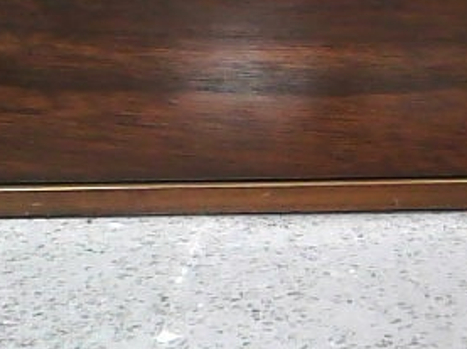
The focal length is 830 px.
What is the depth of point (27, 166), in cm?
33.8
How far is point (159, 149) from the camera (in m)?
0.336
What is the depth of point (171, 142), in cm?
33.4
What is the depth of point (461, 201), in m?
0.345
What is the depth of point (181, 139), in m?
0.334
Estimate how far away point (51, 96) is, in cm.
32.8
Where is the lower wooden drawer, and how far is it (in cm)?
(59, 56), 32.2 cm
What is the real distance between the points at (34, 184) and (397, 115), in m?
0.152
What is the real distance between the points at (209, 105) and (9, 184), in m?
0.091
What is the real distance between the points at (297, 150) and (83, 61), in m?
0.090
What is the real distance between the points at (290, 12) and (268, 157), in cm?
5.9
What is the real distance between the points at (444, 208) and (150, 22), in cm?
13.8
